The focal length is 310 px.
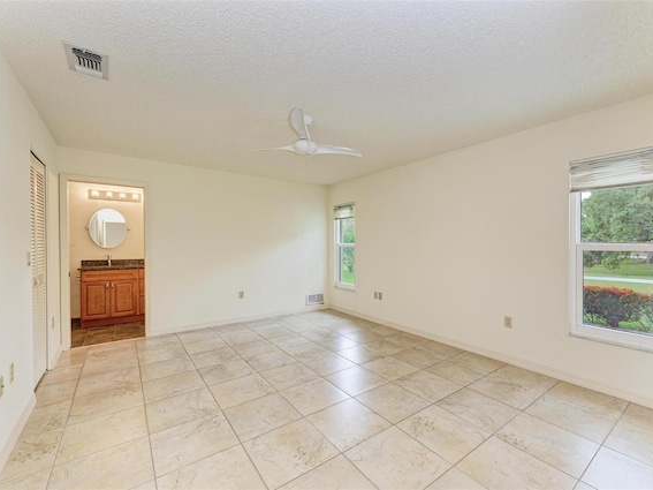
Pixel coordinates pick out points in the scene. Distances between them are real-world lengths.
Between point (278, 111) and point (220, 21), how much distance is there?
1034 mm

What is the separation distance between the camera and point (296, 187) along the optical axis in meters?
5.53

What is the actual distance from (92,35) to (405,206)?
11.7 ft

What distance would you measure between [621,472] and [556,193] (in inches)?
84.2

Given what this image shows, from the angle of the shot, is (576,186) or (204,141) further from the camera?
(204,141)

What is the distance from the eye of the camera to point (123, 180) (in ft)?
13.5

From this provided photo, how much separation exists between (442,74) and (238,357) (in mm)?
3276

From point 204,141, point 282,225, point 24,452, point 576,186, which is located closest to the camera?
point 24,452

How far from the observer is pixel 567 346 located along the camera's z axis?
8.76 feet

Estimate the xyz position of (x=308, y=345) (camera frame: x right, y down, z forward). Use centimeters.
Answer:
(-21, 124, 379)

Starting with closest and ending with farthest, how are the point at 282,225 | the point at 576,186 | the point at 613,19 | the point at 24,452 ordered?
the point at 613,19 → the point at 24,452 → the point at 576,186 → the point at 282,225

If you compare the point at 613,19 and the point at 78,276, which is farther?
the point at 78,276

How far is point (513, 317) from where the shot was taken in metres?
3.09

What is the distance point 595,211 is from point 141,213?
645 centimetres

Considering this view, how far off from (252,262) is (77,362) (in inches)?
95.3

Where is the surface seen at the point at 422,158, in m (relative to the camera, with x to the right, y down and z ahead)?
(1.28, -1.15, 3.99)

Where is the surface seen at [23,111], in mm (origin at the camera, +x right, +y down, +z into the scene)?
(-2232, -990, 2389)

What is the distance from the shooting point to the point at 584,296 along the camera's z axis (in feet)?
8.70

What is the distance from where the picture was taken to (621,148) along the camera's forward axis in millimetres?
2356

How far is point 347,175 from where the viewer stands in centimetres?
500

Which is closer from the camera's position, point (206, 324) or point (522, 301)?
point (522, 301)

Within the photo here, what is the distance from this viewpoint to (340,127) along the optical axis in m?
2.97

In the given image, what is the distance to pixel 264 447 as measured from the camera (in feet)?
6.29
